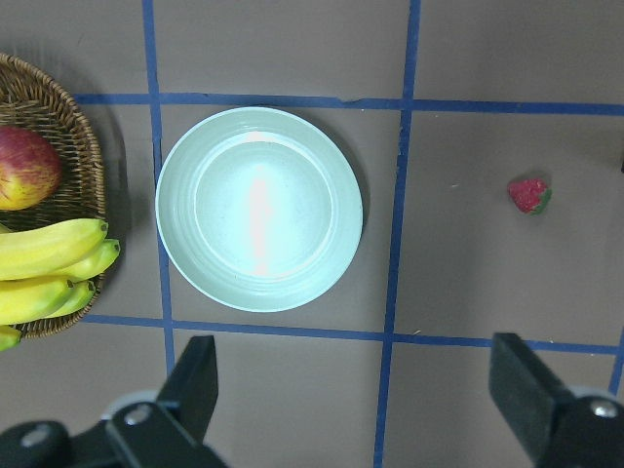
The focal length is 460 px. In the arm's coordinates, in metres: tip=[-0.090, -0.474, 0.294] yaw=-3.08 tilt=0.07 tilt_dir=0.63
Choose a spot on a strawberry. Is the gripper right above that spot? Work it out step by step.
Strawberry: at (529, 194)
Where the gripper would land: (356, 203)
Offset right in the picture: about 0.154 m
Offset up in the picture: about 0.008 m
Picture right, in the arm's axes = (cos(yaw), sin(yaw)) = (cos(-3.08), sin(-3.08)) = (-0.998, -0.062)
Picture up, in the arm's axes = (-sin(yaw), cos(yaw)) = (0.062, -0.998)
Move = offset right * picture right + offset up * picture up = 0.154 * (-0.998, -0.062) + 0.008 * (0.062, -0.998) = (-0.153, -0.018) m
New position = tip + move = (-0.090, -0.474) + (-0.153, -0.018) = (-0.243, -0.492) m
Distance to move = sqrt((-0.153)^2 + (-0.018)^2) = 0.154 m
Lined up (within 0.02 m)? 0.154 >= 0.02, so no
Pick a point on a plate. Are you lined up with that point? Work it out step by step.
Plate: at (258, 199)
Where the gripper would land: (356, 203)
Offset right in the picture: about -0.095 m
Offset up in the picture: about 0.002 m
Picture right, in the arm's axes = (cos(yaw), sin(yaw)) = (cos(-3.08), sin(-3.08)) = (-0.998, -0.062)
Picture up, in the arm's axes = (-sin(yaw), cos(yaw)) = (0.062, -0.998)
Move = offset right * picture right + offset up * picture up = -0.095 * (-0.998, -0.062) + 0.002 * (0.062, -0.998) = (0.095, 0.004) m
New position = tip + move = (-0.090, -0.474) + (0.095, 0.004) = (0.005, -0.470) m
Distance to move = sqrt(0.095^2 + 0.004^2) = 0.095 m
Lined up (within 0.02 m)? 0.095 >= 0.02, so no
